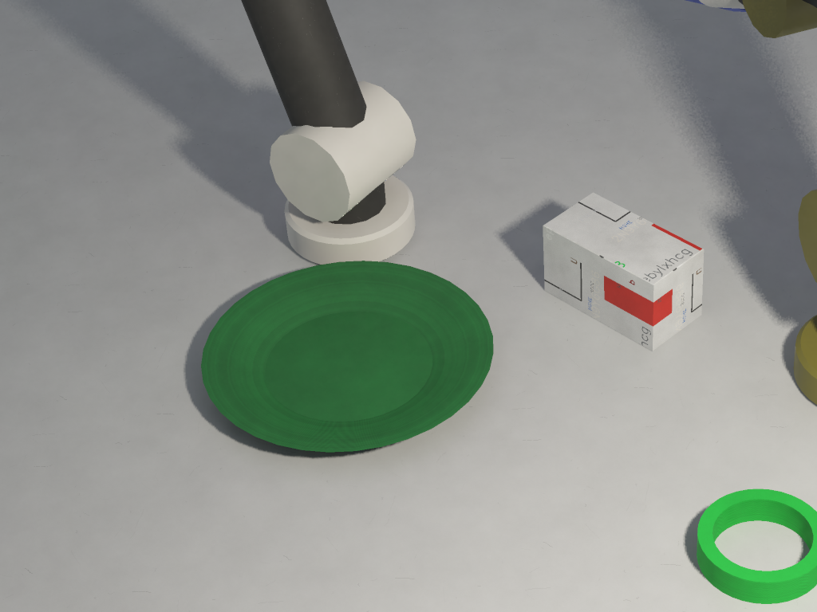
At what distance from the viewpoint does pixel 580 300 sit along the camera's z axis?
5.665ft

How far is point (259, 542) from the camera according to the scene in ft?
5.046

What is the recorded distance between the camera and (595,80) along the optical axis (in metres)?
2.028

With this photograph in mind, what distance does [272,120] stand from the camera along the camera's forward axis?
2.009 m

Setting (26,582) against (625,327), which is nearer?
(26,582)

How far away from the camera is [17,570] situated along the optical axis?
5.024ft

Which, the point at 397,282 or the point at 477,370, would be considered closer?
the point at 477,370

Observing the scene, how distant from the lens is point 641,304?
1.664 metres

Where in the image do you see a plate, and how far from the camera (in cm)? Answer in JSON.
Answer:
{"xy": [347, 356], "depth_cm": 170.1}

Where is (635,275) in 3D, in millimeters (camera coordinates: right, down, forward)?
(194, -26, 1650)

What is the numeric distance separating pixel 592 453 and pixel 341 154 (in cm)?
36.1

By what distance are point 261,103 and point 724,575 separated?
819 millimetres

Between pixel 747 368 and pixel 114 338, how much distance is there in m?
0.566

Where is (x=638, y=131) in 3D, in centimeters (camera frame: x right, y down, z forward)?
(23.3, -17.6, 194.8)

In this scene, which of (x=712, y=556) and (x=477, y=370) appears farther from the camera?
(x=477, y=370)

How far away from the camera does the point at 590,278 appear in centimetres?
170.0

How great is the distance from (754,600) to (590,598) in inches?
4.86

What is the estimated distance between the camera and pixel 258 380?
1.681 metres
